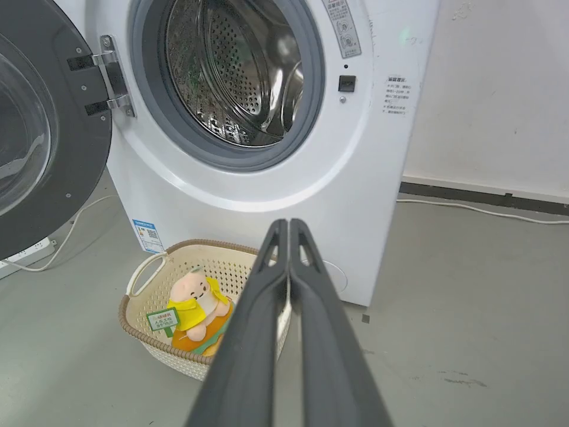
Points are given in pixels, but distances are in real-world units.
[INFO] Euclidean distance the spot at pixel <409, 203> to the spot at pixel <242, 125>: 61.5 cm
[INFO] depth of the spot at pixel <242, 125>: 84.5 cm
[INFO] Distance (the spot at pixel <24, 323>, the spot at pixel <130, 411>): 38.3 cm
